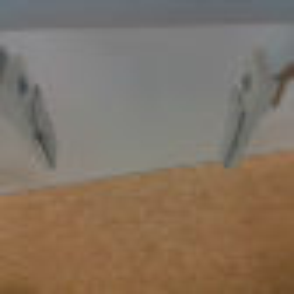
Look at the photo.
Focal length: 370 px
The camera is 39.4 cm above the table.
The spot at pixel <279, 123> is 4.1 cm above the table.
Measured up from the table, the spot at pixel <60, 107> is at 10.7 cm.
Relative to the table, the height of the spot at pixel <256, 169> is 0.0 cm.
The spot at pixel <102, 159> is 2.5 cm above the table.
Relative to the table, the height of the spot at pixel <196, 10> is 15.5 cm.
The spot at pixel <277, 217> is 0.0 cm above the table.
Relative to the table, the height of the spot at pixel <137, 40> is 15.3 cm.
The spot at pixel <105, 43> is 15.5 cm above the table.
